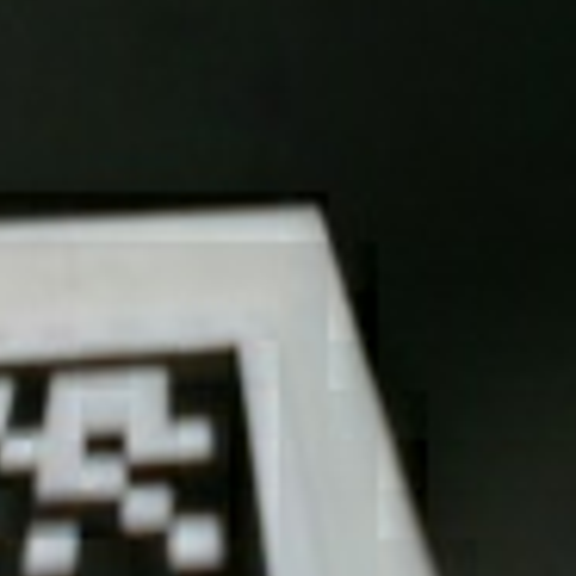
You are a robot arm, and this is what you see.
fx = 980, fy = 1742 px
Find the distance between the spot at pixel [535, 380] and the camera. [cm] Approx. 9.0 cm.
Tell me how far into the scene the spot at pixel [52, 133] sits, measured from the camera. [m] Approx. 0.081 m.
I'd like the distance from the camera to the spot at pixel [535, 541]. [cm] Approx. 9.2 cm.
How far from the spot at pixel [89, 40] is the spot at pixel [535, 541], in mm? Approx. 48 mm.
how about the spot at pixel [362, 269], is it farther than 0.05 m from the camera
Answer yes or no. Yes.
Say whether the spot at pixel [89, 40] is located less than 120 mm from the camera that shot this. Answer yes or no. Yes.
